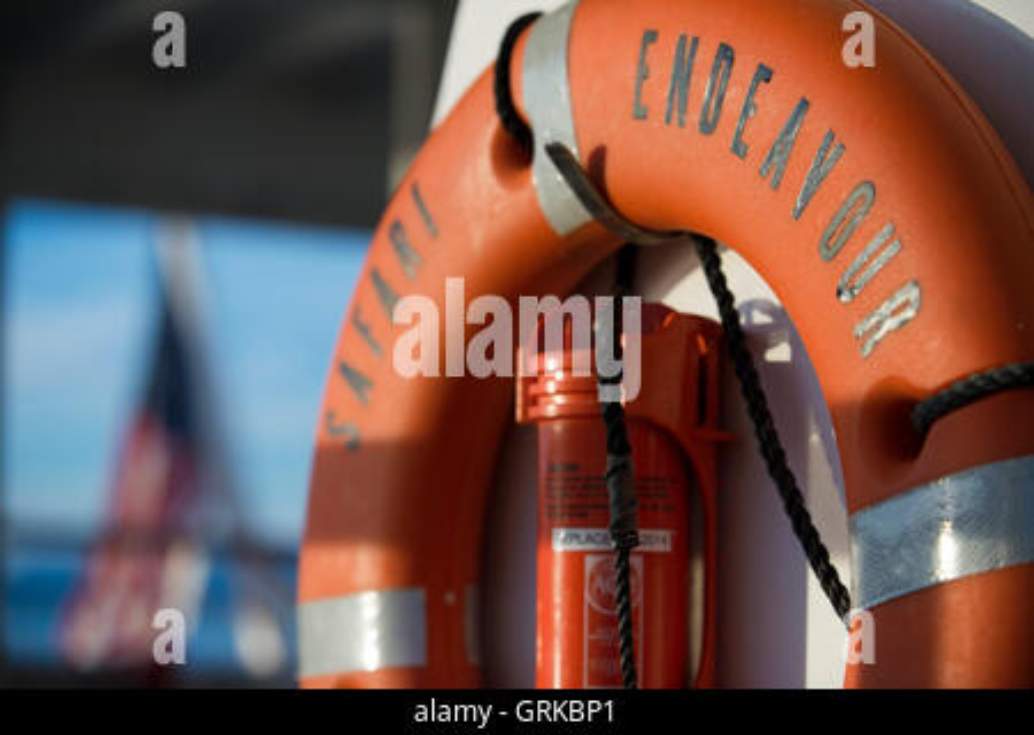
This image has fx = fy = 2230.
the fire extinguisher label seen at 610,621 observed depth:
5.1 feet
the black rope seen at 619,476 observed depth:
5.0 feet
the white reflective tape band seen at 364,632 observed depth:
5.5 feet
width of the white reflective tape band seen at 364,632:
0.2 feet
